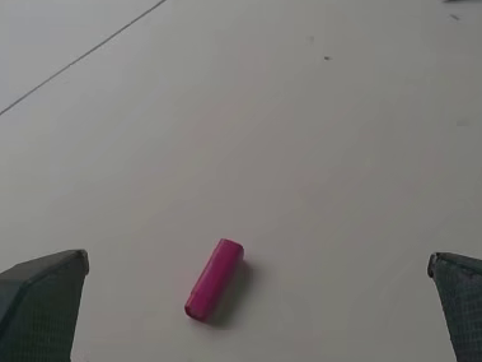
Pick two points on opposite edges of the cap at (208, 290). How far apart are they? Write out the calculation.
True size: about 3.5 cm
Endpoints: (193, 319), (234, 243)
Size in pixels = sqrt((234 - 193)^2 + (319 - 243)^2) = 86 px
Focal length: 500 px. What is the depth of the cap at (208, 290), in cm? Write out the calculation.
Depth = focal length * true size / size in pixels = 500 * 3.5 / 86 = 20.3 cm
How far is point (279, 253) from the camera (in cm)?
20.3
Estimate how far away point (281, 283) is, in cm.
19.5
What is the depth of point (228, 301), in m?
0.19
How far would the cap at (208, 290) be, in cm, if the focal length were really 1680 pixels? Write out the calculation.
Depth = focal length * true size / size in pixels = 1680 * 3.5 / 86 = 68.4 cm
